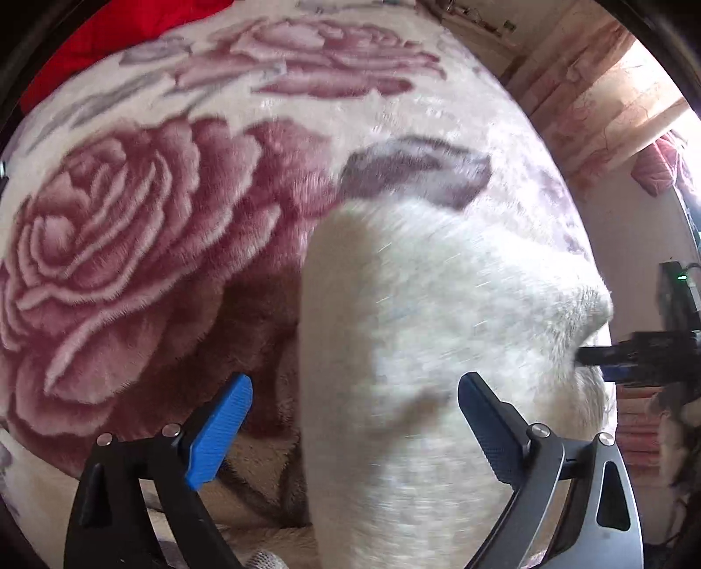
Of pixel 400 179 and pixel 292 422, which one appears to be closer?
pixel 292 422

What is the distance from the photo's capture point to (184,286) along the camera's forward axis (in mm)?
189

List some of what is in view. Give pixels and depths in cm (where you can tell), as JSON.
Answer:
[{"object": "plush cream blanket", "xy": [272, 109], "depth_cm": 25.3}, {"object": "crumpled red cloth", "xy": [109, 34]}]

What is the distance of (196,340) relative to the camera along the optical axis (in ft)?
0.598

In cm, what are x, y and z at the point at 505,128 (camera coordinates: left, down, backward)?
(-27.0, -29.5, -34.8)

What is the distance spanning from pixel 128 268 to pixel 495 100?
645mm

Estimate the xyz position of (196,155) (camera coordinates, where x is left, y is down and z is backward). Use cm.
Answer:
(16.3, -14.8, -21.8)

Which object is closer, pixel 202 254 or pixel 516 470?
pixel 516 470

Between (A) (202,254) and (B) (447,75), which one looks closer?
(A) (202,254)

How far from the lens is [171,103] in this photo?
227 mm

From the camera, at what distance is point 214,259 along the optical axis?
0.658 ft

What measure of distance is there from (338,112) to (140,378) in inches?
13.65

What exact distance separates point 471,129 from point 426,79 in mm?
130

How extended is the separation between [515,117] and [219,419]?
62.4cm

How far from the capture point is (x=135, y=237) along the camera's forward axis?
185mm

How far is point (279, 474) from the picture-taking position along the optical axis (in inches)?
6.76

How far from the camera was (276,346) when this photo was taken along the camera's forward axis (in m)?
0.197

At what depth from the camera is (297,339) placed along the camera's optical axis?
0.202m
